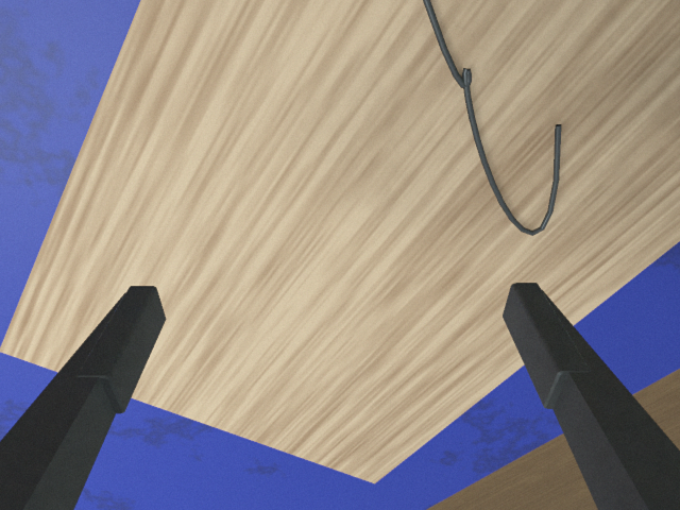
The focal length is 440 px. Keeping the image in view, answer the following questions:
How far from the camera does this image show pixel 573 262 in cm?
27.1

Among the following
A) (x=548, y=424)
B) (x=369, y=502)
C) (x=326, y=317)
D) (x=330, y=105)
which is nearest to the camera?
(x=330, y=105)

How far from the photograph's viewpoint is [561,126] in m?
0.224

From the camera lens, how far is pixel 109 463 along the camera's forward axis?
0.360 metres

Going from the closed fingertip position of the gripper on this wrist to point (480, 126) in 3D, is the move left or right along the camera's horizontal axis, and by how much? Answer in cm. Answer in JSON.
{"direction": "right", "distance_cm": 7.2}

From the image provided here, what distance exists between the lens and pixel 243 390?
0.319 m

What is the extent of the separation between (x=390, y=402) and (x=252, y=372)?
106mm

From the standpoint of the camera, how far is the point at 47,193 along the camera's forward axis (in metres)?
0.230

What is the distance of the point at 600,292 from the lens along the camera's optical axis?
285 mm

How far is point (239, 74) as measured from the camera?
0.203 m

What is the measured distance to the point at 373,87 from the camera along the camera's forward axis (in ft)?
0.686

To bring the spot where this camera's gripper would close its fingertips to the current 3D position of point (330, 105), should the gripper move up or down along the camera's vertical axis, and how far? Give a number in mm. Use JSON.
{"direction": "up", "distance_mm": 86}

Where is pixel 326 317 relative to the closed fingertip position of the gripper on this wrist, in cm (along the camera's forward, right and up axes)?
(14.7, -0.7, -2.5)

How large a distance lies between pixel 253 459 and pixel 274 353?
0.409 ft

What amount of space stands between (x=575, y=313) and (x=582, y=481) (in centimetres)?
217.8

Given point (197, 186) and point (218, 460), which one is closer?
point (197, 186)

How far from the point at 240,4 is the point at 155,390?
10.03 inches

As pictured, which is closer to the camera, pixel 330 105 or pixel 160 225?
pixel 330 105

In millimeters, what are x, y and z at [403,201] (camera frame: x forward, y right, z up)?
(242, 35, 29)

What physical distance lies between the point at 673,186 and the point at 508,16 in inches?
5.46

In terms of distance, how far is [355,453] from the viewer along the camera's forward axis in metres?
0.368

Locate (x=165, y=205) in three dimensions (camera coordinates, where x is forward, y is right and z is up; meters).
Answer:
(0.237, -0.093, 0.026)

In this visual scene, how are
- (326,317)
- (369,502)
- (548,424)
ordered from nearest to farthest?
1. (326,317)
2. (548,424)
3. (369,502)

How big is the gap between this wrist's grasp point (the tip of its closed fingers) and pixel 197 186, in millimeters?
129

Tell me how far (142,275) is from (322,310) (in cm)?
10.9

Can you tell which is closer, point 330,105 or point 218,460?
point 330,105

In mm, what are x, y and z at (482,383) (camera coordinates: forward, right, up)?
(328, 106, -95)
